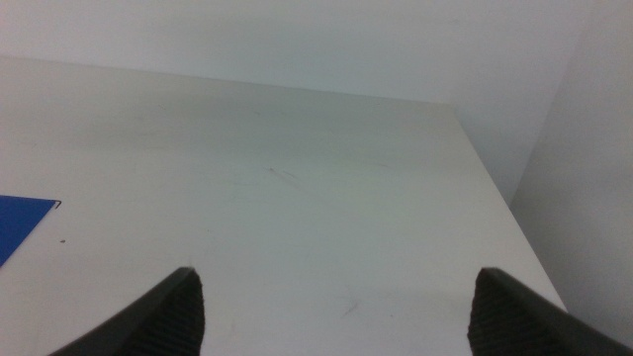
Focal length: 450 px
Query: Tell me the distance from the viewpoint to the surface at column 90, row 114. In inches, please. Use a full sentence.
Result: In camera coordinates, the surface at column 90, row 114 has a depth of 19.6 inches.
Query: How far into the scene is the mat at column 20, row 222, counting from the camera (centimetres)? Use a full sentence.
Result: Relative to the camera, the mat at column 20, row 222 sits at a depth of 33.8 centimetres.
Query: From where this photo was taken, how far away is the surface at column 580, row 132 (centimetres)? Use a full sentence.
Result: The range from the camera to the surface at column 580, row 132 is 57.2 centimetres.
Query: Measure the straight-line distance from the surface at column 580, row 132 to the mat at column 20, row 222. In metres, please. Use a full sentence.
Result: The Euclidean distance from the surface at column 580, row 132 to the mat at column 20, row 222 measures 0.612 metres.
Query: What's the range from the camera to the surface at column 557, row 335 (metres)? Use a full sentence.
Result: The surface at column 557, row 335 sits 0.081 metres from the camera.
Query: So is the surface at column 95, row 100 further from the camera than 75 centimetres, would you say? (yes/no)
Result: no
